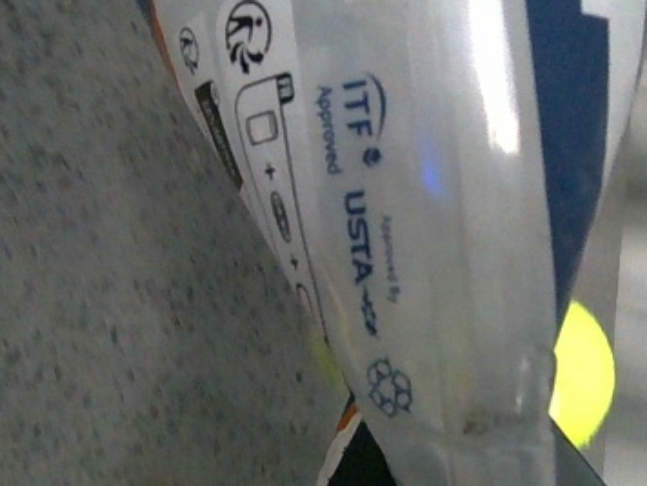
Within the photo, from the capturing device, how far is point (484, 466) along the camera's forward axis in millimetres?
63

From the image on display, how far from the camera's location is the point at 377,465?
0.253 ft

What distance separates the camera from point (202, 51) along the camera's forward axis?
0.07 meters

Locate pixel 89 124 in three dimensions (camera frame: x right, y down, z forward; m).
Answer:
(-0.050, -0.026, 0.158)

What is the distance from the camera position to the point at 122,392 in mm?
175

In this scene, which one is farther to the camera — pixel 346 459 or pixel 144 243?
pixel 144 243

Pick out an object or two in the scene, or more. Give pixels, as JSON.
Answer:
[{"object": "tennis can", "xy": [478, 142]}]

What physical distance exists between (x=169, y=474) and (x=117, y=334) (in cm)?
4.2

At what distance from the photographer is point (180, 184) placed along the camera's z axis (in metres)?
0.18

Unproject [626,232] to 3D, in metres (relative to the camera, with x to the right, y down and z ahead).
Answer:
(0.195, -0.007, 0.454)

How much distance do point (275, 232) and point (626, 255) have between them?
1.418 feet

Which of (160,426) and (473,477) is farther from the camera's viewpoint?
(160,426)

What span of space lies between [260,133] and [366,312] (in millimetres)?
19

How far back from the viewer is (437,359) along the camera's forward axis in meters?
0.06

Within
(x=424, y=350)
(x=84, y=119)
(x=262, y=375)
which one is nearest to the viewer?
(x=424, y=350)

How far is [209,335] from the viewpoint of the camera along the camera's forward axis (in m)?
0.19

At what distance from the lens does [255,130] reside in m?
0.07

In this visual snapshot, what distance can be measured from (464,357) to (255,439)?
0.16 meters
